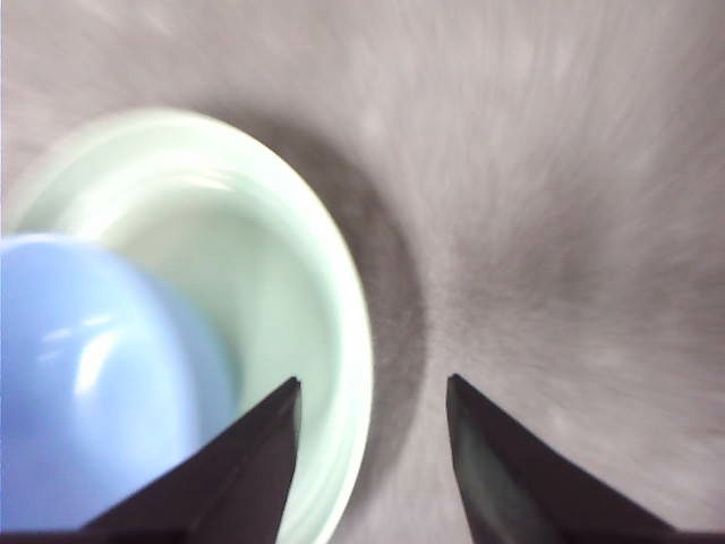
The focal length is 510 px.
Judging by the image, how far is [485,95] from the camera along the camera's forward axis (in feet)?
0.590

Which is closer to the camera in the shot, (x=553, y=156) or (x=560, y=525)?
(x=560, y=525)

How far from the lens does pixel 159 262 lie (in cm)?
22.7

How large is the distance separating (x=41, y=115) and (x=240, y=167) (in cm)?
14.5

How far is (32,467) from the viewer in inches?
8.36

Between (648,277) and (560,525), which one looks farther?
(648,277)

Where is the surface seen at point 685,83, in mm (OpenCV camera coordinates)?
(97, -58, 157)

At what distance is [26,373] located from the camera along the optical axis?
0.215 m

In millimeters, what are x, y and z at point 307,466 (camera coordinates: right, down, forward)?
(-23, 69, 181)

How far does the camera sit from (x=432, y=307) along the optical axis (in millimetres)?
180

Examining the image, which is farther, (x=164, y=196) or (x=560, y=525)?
(x=164, y=196)

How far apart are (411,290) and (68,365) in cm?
15.2

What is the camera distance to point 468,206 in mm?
179

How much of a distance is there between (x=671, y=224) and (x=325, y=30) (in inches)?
5.72

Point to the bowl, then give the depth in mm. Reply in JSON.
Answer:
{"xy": [103, 374], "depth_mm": 221}

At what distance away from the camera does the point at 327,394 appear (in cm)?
18.4

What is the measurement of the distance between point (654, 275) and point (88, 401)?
0.740 ft

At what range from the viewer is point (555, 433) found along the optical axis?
0.534 ft
